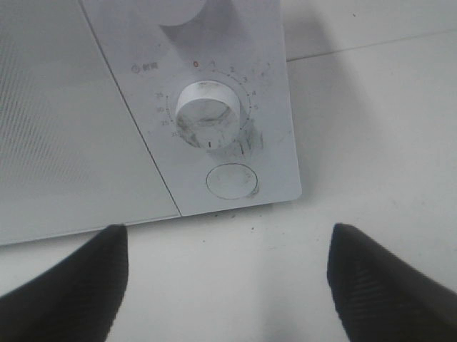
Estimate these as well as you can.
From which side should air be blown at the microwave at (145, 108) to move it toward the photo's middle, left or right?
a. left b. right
a. left

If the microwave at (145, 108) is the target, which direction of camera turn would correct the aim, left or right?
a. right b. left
b. left

